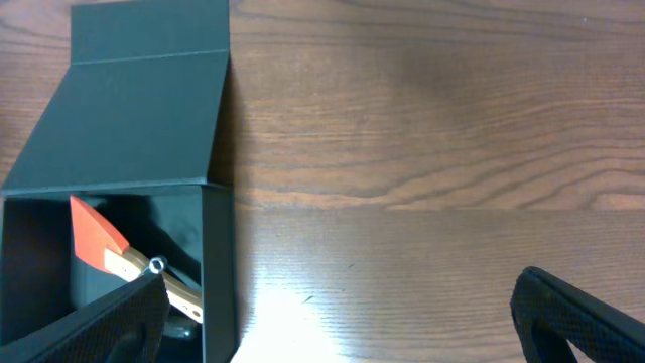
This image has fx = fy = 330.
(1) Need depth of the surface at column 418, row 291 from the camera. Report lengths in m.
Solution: 0.357 m or so.
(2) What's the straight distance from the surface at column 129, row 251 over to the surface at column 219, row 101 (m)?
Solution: Somewhere around 0.180 m.
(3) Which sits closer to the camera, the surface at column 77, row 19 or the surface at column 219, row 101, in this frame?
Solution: The surface at column 219, row 101 is closer.
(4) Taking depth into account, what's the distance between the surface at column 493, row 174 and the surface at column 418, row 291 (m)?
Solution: Estimated: 0.154 m.
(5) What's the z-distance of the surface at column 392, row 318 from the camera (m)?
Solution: I'd say 0.356 m.
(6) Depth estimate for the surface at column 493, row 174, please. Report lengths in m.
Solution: 0.364 m, roughly.
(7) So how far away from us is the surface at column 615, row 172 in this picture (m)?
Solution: Around 0.357 m.
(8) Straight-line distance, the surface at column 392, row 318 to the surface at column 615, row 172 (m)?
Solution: Around 0.293 m, point to point.
